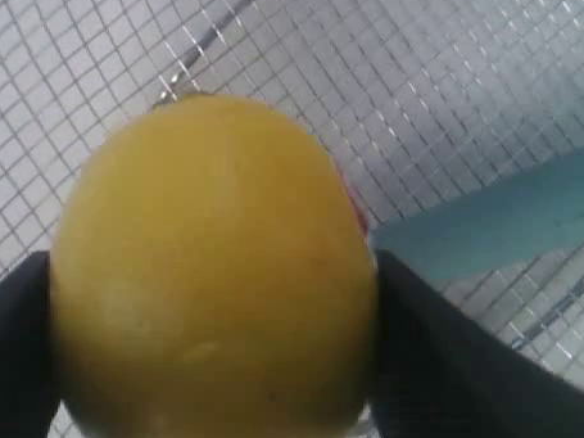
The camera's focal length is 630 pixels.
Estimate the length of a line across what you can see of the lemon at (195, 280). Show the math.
Actual size ≈ 5.1 cm
Opposite edges: (51, 280), (375, 280)
Apparent size = 375 - 51 = 324 px
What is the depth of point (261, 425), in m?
0.087
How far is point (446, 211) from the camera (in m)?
0.165
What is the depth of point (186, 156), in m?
0.097
